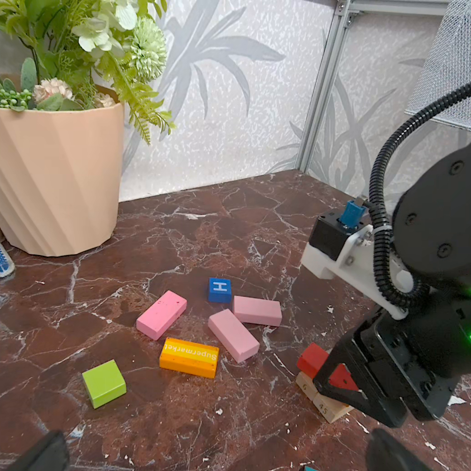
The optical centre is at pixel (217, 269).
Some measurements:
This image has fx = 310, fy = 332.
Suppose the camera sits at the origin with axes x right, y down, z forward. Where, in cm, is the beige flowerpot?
(-19.1, -11.4, 33.7)
